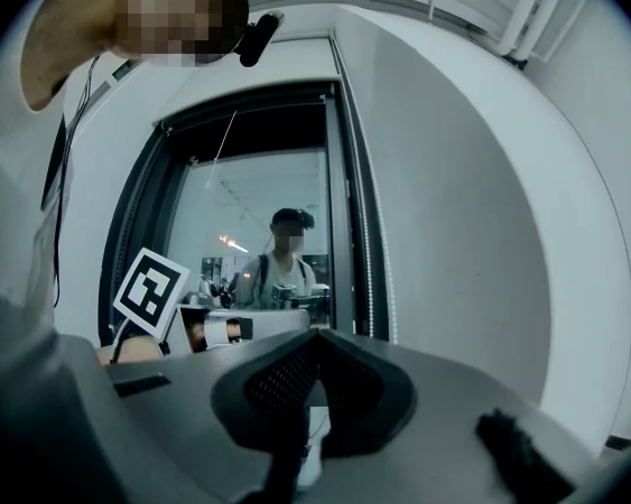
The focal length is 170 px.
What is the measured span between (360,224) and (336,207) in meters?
0.075

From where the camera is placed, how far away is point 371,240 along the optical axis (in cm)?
27.8

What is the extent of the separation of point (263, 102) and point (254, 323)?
0.639 metres

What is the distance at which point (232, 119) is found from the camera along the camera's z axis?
460 millimetres

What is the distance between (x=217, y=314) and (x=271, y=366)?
0.100 meters

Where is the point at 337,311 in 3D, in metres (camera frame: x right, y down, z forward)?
(0.040, 0.108, 0.294)

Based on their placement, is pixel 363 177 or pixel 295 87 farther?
pixel 295 87

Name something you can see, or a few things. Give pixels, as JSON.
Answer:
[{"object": "window glass", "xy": [262, 226]}, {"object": "dark band", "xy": [253, 126]}]

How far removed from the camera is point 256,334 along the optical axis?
0.484 feet

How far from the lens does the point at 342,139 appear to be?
377 mm

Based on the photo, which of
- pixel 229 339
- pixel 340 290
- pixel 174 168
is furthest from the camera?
pixel 174 168

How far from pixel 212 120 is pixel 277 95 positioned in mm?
249

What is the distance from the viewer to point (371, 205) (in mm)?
290

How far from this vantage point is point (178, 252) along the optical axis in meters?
0.569

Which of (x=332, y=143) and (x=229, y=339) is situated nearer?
(x=229, y=339)

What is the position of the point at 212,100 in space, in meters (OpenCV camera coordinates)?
(-0.365, -0.522, 0.408)

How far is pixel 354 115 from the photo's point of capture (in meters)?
0.351

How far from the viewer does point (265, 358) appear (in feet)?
0.223
